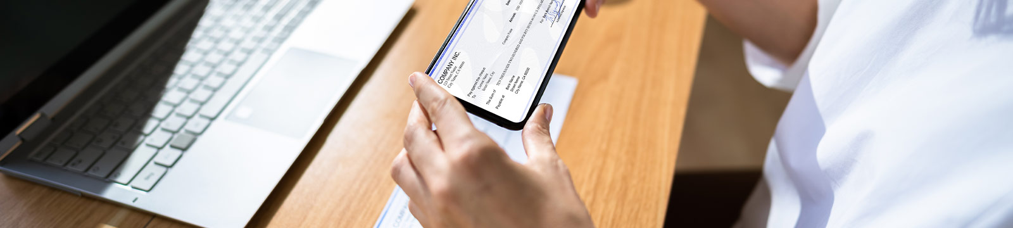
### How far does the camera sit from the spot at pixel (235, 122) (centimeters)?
58.9cm

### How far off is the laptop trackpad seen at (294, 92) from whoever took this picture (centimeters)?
61.6cm

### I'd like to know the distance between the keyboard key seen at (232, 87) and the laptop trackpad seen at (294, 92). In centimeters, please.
6.2cm

